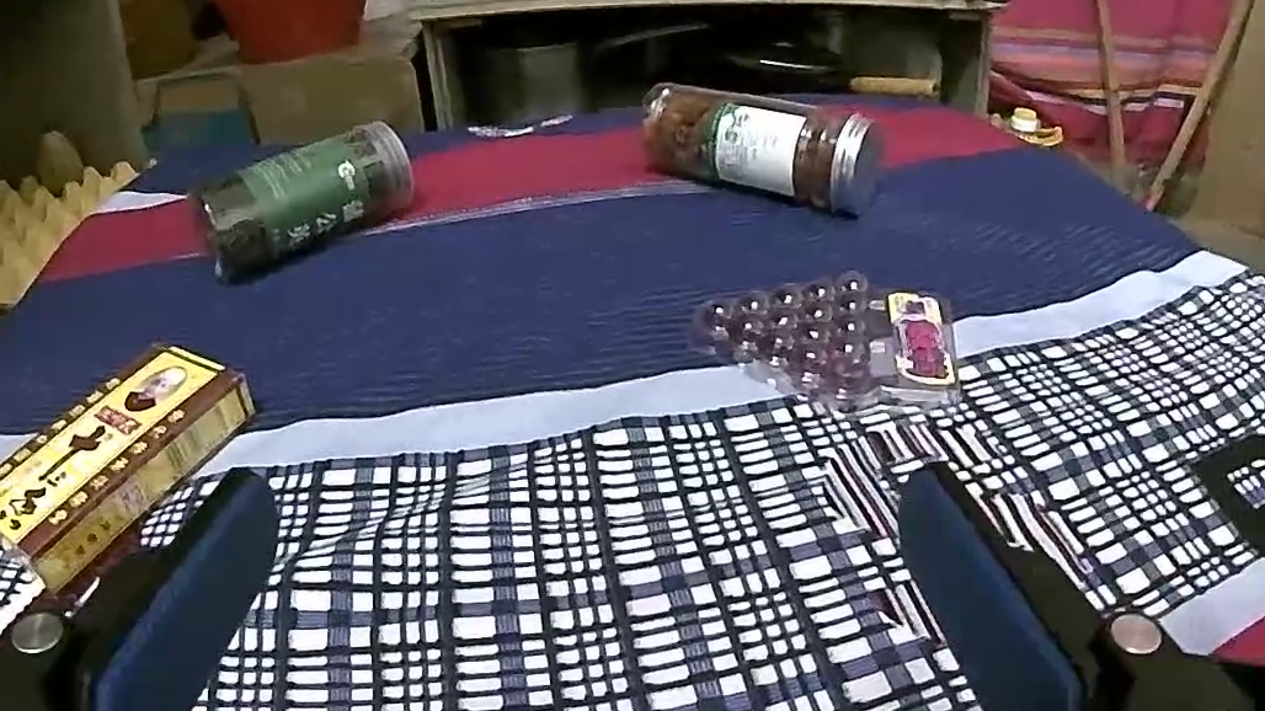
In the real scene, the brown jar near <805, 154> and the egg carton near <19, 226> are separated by 76.1 centimetres, point to point.
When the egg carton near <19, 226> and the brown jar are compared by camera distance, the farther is the egg carton.
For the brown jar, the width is 5.4 centimetres.
